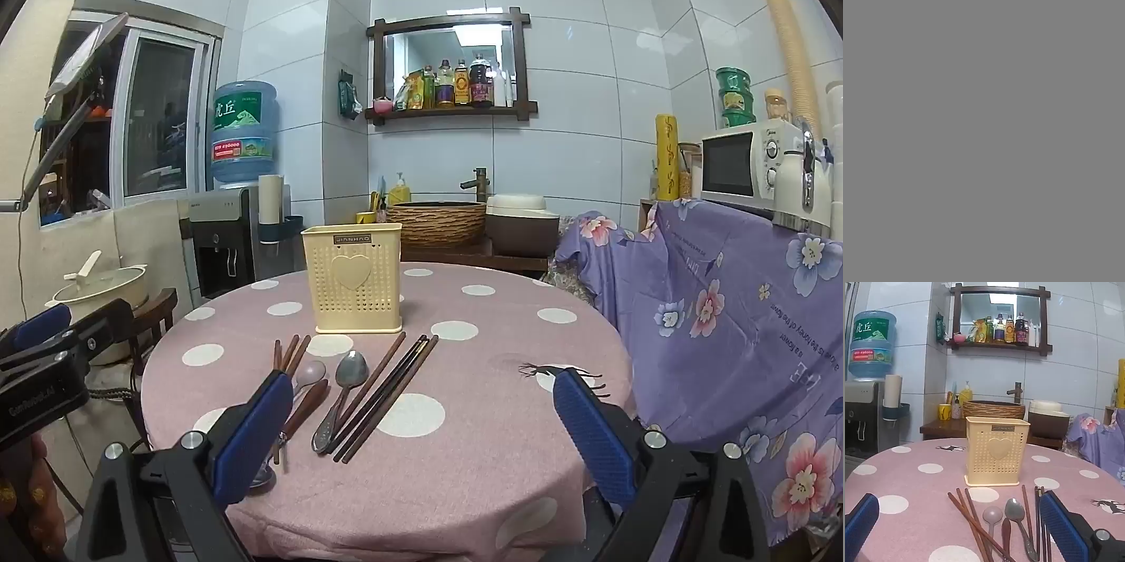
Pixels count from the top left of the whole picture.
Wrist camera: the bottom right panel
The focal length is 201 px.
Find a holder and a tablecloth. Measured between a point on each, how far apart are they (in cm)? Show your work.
Holder: pixel (996, 452), depth ≈ 44.4 cm
Tablecloth: pixel (926, 488), depth ≈ 43.8 cm
Gap in the image plane ≈ 17.8 cm
Depth gap = 44.4 - 43.8 = 0.6 cm
Straight-line distance = √(gap in the image plane² + depth gap²) = √(17.8² + 0.6²) = 17.8 cm
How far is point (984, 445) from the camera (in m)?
0.437
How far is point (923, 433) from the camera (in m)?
1.123
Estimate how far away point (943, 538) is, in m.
0.284
